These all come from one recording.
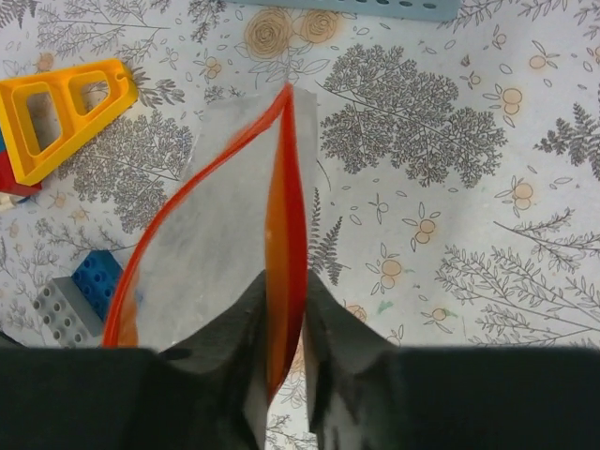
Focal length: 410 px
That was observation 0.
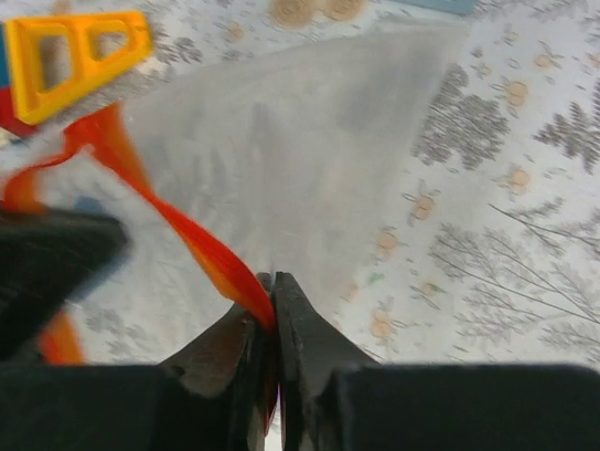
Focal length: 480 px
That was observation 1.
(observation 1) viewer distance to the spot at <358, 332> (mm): 333
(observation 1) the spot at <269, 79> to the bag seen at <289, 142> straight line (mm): 56
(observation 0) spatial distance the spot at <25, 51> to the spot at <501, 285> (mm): 471
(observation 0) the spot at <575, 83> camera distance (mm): 246
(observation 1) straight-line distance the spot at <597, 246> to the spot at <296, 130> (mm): 214
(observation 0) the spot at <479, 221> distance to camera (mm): 262
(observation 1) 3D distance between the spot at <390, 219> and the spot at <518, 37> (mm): 150
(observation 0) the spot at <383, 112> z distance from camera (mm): 282
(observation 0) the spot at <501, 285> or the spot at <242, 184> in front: spot at <501, 285>
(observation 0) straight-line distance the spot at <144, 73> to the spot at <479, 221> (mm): 292
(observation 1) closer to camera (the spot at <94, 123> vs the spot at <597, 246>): spot at <597, 246>
